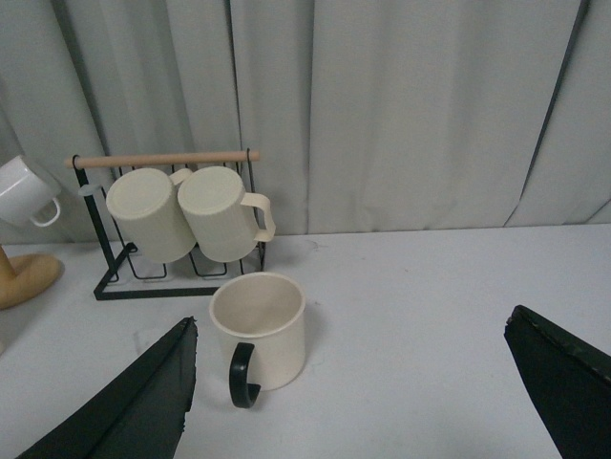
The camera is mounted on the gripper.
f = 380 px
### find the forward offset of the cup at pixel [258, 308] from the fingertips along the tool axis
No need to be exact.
about 26 cm

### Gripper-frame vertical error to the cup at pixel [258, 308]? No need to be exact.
down 22 cm

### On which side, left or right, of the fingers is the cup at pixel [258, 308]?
left

